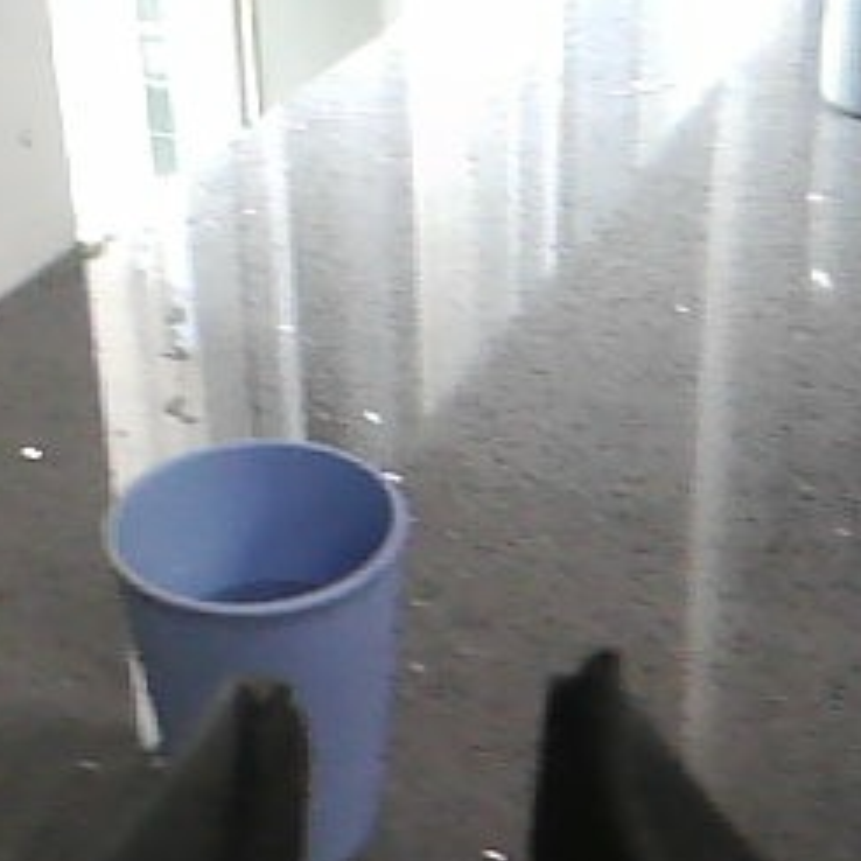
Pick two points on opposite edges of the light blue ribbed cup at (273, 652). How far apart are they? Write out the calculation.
True span ~ 7.0 cm
Opposite edges: (133, 639), (395, 664)
Span in the image = sqrt((395 - 133)**2 + (664 - 639)**2) = 263 px
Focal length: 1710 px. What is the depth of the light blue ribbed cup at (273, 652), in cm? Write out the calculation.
Distance from the camera = focal length * true span / span in the image = 1710 * 7.0 / 263 = 45.5 cm
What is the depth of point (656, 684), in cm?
55.3
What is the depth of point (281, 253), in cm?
83.3
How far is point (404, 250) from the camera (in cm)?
83.7
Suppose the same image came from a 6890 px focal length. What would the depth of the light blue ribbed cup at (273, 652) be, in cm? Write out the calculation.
Distance from the camera = focal length * true span / span in the image = 6890 * 7.0 / 263 = 183.4 cm
